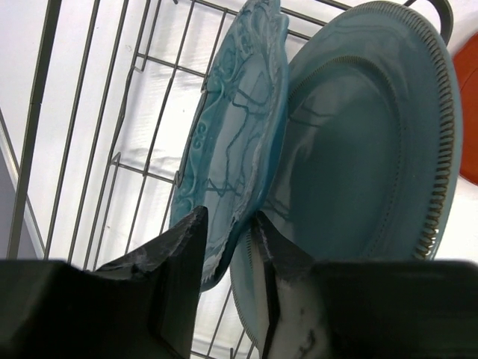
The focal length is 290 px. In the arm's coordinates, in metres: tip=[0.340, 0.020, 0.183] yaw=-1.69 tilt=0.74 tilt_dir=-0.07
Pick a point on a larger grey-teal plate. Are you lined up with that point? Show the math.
Larger grey-teal plate: at (358, 149)
Where the gripper would land if lowered straight down: (241, 174)
Offset right in the image ≈ 0.064 m
Offset up in the image ≈ 0.034 m
Image right, in the arm's axes = (cos(yaw), sin(yaw)) = (cos(-1.69), sin(-1.69)) = (-0.119, -0.993)
Image up, in the arm's axes = (-sin(yaw), cos(yaw)) = (0.993, -0.119)
Move = offset right * image right + offset up * image up = 0.064 * (-0.119, -0.993) + 0.034 * (0.993, -0.119) = (0.026, -0.068) m
Target = tip + move = (0.340, 0.020) + (0.026, -0.068) = (0.366, -0.048) m
Length of the move = sqrt(0.026^2 + (-0.068)^2) = 0.073 m
Lined up (within 0.02 m)? 0.073 >= 0.02, so no
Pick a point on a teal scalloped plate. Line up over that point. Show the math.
Teal scalloped plate: at (232, 127)
Where the gripper would land if lowered straight down: (241, 174)
Offset right in the image ≈ -0.004 m
Offset up in the image ≈ 0.047 m
Image right, in the arm's axes = (cos(yaw), sin(yaw)) = (cos(-1.69), sin(-1.69)) = (-0.119, -0.993)
Image up, in the arm's axes = (-sin(yaw), cos(yaw)) = (0.993, -0.119)
Move = offset right * image right + offset up * image up = -0.004 * (-0.119, -0.993) + 0.047 * (0.993, -0.119) = (0.047, -0.002) m
Target = tip + move = (0.340, 0.020) + (0.047, -0.002) = (0.387, 0.018) m
Length of the move = sqrt(0.047^2 + (-0.002)^2) = 0.047 m
Lined up to begin with (within 0.02 m)? 0.047 >= 0.02, so no
